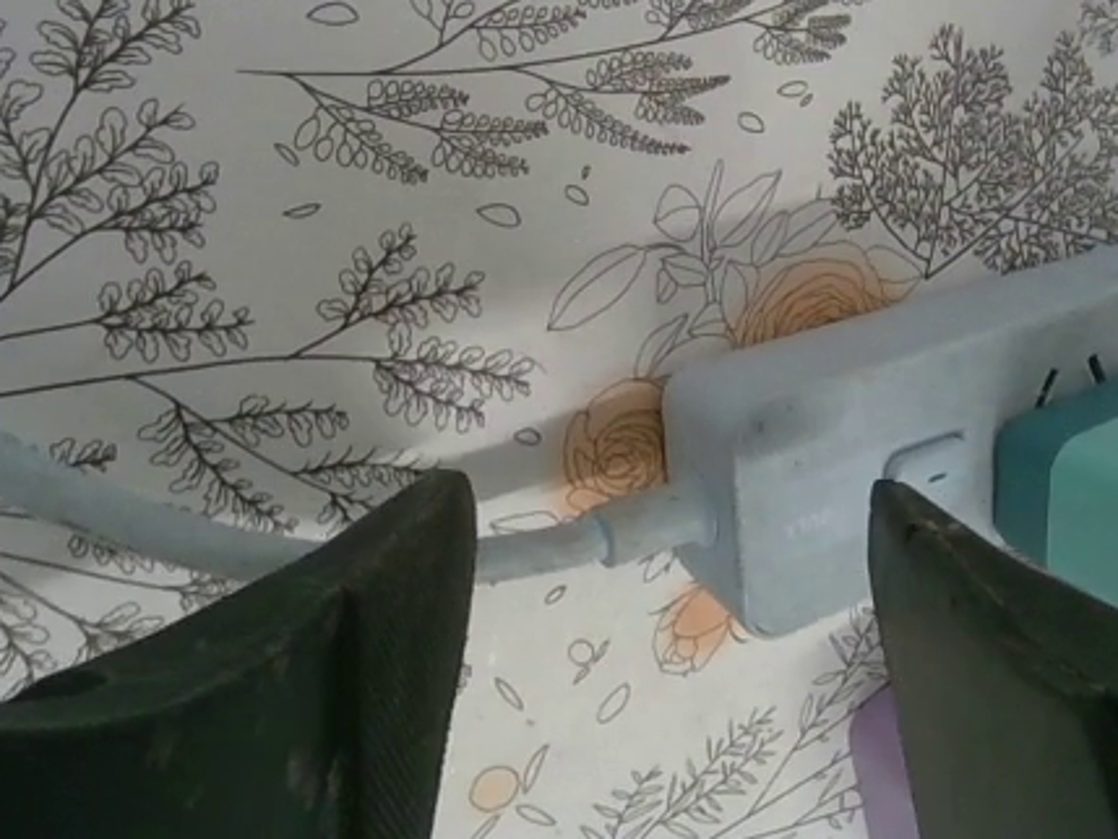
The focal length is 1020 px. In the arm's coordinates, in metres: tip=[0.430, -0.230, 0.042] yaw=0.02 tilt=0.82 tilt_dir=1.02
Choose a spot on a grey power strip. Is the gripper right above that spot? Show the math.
Grey power strip: pixel (1009, 327)
Spot straight below the gripper: (582, 446)
Gap right in the image ≈ 0.070 m
Gap up in the image ≈ 0.019 m
Image right, in the arm's axes = (cos(yaw), sin(yaw)) = (cos(0.02), sin(0.02)) = (1.000, 0.020)
Image up, in the arm's axes = (-sin(yaw), cos(yaw)) = (-0.020, 1.000)
Move = gap right * image right + gap up * image up = 0.070 * (1.000, 0.020) + 0.019 * (-0.020, 1.000) = (0.070, 0.020) m
New position = tip + move = (0.430, -0.230) + (0.070, 0.020) = (0.500, -0.210) m
Distance to move = sqrt(0.070^2 + 0.020^2) = 0.073 m
Lined up (within 0.02 m)? 0.073 >= 0.02, so no
